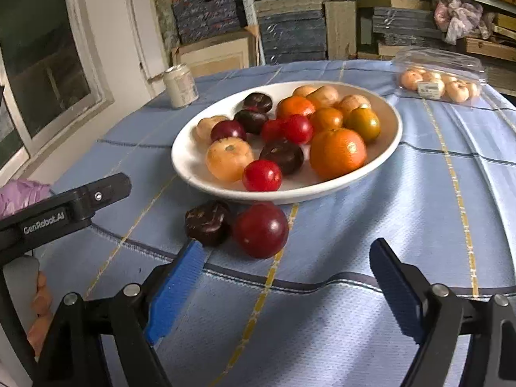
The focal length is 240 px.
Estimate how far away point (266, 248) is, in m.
0.152
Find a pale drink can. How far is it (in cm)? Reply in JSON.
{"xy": [180, 85], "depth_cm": 45.1}
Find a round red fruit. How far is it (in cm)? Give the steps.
Location: (261, 229)
Edge pixels: (239, 246), (284, 214)
Size in pixels = √((284 − 239)² + (246 − 214)²) = 55 px
True size ≈ 3.8 cm
Depth = focal length × true size / size in pixels = 240 × 3.8 / 55 = 16.6 cm
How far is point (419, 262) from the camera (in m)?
0.144
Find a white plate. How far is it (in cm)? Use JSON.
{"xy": [389, 140], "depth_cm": 20.9}
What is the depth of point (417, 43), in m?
0.997
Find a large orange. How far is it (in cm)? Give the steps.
Location: (337, 154)
Edge pixels: (309, 161), (364, 143)
Size in pixels = √((364 − 309)² + (161 − 143)²) = 58 px
True size ≈ 4.9 cm
Depth = focal length × true size / size in pixels = 240 × 4.9 / 58 = 20.3 cm
